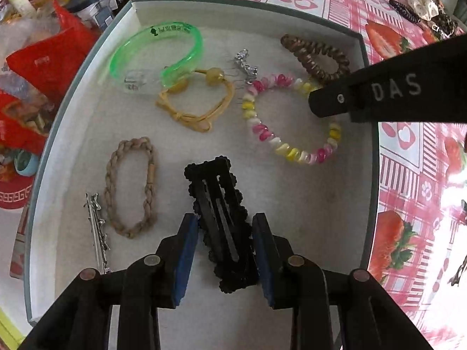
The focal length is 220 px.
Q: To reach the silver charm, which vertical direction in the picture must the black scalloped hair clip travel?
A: up
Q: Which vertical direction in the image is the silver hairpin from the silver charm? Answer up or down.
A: down
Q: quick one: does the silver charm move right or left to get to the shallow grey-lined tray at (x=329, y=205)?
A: right
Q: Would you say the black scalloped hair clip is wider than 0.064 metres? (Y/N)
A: N
